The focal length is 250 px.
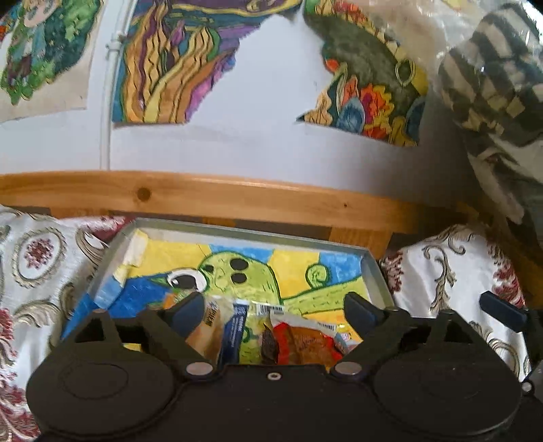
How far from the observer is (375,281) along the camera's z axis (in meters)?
0.327

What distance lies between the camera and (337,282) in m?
0.340

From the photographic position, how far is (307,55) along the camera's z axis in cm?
31.2

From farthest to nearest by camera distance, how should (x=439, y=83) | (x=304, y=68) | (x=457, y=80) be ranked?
(x=304, y=68)
(x=439, y=83)
(x=457, y=80)

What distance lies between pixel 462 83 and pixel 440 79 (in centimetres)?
3.6

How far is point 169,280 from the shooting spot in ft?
0.954

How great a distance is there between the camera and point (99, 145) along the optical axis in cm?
31.6

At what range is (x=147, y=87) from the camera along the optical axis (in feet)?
0.963

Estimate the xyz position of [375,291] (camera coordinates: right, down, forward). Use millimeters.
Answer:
(138, 78, 322)

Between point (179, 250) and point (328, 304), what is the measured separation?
209mm

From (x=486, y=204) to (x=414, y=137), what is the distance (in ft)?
0.726

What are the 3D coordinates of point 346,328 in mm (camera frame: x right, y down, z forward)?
(86, 112, 279)

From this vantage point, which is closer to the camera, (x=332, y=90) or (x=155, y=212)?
(x=155, y=212)

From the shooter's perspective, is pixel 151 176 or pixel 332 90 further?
pixel 332 90

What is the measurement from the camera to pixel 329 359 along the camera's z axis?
0.206m

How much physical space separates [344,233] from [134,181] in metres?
0.313

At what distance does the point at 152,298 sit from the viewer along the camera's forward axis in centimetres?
26.4

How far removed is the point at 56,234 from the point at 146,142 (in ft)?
0.636

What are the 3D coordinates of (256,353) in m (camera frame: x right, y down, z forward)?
(-0.018, 0.121, 0.238)

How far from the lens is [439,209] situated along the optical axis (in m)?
0.407

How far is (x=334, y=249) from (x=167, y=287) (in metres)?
0.236

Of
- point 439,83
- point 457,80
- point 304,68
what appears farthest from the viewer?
point 304,68

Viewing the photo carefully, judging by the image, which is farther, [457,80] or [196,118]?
[196,118]
